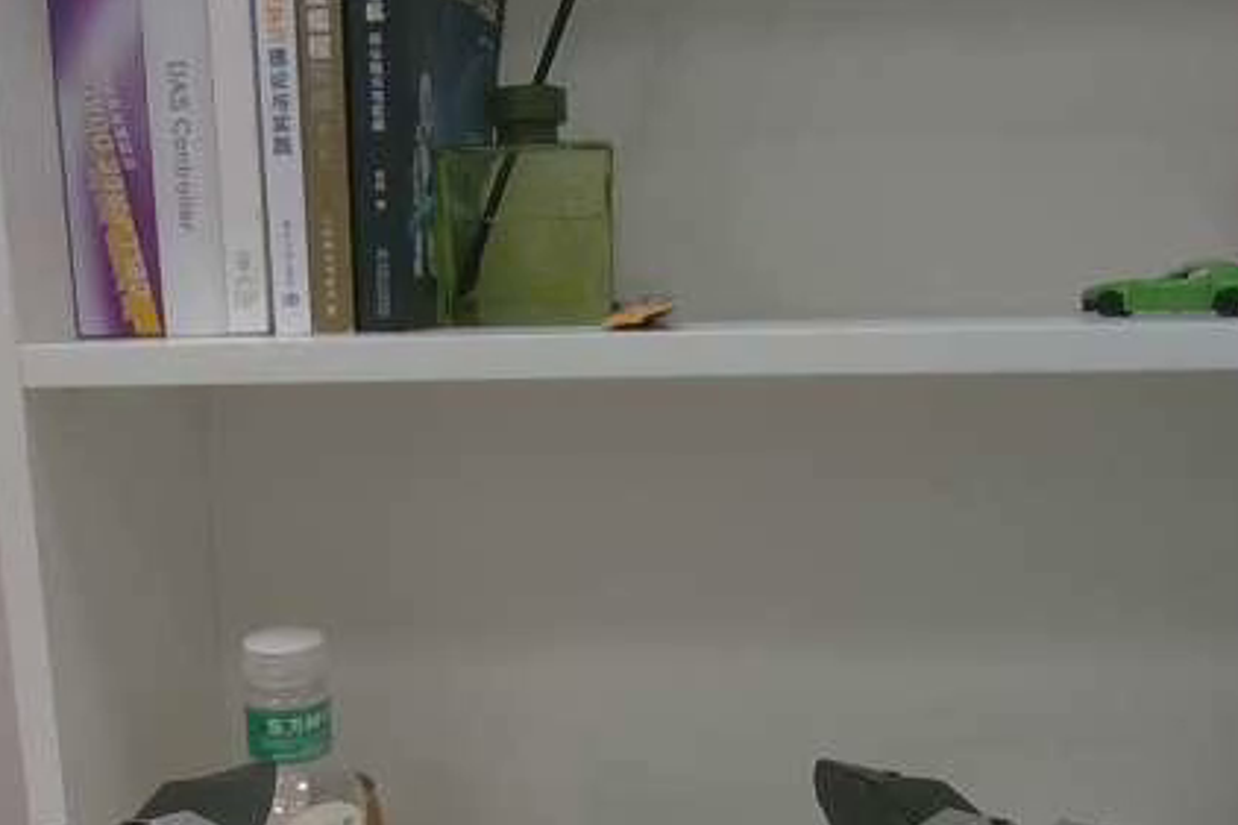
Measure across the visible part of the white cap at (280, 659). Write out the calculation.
Real size ≈ 3.8 cm
Edges: (244, 659), (327, 659)
Size in pixels = 327 − 244 = 83 px
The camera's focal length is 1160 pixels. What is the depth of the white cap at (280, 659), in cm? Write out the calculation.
Depth = focal length × real size / size in pixels = 1160 × 3.8 / 83 = 53.1 cm
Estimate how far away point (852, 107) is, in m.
0.666
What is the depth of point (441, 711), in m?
0.758
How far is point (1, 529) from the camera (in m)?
0.503
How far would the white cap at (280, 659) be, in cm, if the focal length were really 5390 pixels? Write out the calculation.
Depth = focal length × real size / size in pixels = 5390 × 3.8 / 83 = 246.8 cm
